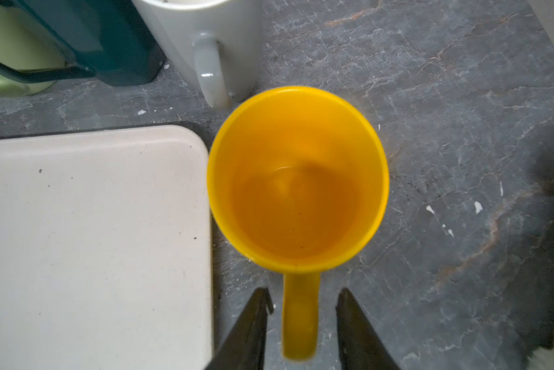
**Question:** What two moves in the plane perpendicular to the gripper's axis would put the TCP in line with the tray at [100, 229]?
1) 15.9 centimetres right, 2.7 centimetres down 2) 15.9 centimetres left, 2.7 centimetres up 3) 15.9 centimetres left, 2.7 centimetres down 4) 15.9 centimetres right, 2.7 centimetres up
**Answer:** 3

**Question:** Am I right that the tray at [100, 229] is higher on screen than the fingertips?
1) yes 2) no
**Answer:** 1

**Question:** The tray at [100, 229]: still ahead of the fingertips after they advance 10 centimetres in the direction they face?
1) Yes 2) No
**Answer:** 2

